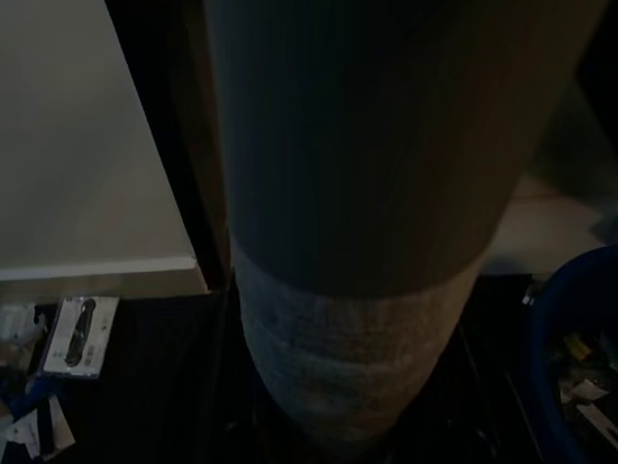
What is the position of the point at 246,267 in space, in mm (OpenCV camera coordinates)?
(-7, 4, 59)

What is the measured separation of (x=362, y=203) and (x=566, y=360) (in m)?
0.630

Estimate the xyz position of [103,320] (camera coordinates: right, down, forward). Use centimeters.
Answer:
(-30.2, 13.1, 77.8)

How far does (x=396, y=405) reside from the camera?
69 millimetres

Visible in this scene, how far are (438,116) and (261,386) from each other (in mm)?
41

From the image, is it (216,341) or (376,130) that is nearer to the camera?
(376,130)

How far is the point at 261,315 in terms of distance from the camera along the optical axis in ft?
0.198

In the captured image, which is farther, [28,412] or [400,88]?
[28,412]

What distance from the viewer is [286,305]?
0.057 m

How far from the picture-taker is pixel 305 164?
0.050 m

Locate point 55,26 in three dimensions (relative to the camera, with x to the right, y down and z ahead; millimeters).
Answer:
(-214, -173, 434)

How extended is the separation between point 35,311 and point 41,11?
1.738 feet

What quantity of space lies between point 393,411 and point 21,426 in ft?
2.578

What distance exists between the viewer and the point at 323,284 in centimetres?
5.5

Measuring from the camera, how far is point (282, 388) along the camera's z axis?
0.066m

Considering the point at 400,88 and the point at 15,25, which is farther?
the point at 15,25

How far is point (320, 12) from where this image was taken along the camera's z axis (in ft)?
0.135

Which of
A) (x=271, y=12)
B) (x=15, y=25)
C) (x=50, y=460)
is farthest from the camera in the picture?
(x=50, y=460)

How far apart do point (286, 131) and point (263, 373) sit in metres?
0.033

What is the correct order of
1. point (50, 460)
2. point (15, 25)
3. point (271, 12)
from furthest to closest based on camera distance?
1. point (50, 460)
2. point (15, 25)
3. point (271, 12)

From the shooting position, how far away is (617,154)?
0.964 m

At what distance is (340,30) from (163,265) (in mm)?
752

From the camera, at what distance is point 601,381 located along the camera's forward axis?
0.584 m
